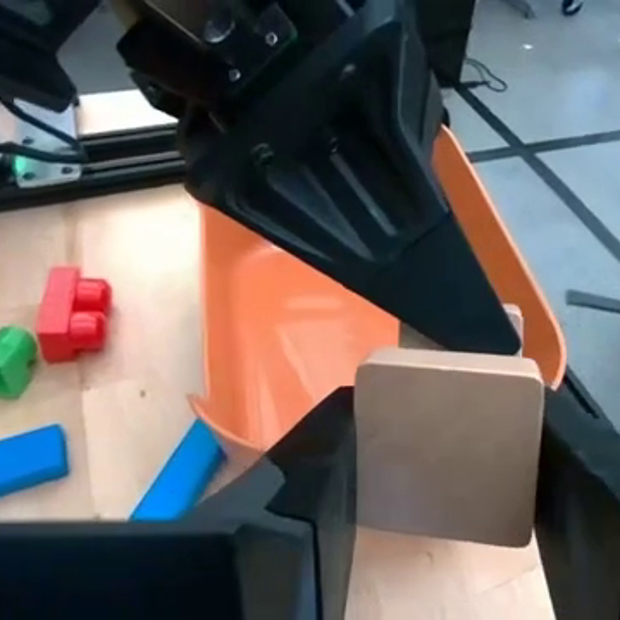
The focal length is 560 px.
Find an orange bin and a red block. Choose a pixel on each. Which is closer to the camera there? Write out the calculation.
Orange bin: at (293, 329), depth ≈ 41.1 cm
Red block: at (71, 321), depth ≈ 36.9 cm
Comparison: 36.9 < 41.1
Closer to the camera: red block
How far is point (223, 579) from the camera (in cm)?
3.9
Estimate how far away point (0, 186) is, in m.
0.46
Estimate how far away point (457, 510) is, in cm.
8.9
